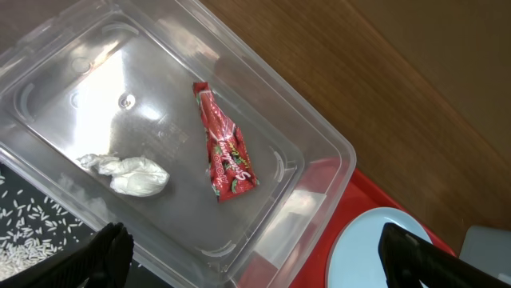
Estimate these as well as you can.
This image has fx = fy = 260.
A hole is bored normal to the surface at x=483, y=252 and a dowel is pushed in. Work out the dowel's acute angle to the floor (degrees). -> 1
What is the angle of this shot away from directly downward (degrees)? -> 21
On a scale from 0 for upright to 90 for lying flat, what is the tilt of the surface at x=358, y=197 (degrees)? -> 87
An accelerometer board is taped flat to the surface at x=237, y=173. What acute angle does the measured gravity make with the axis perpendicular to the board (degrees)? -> 4
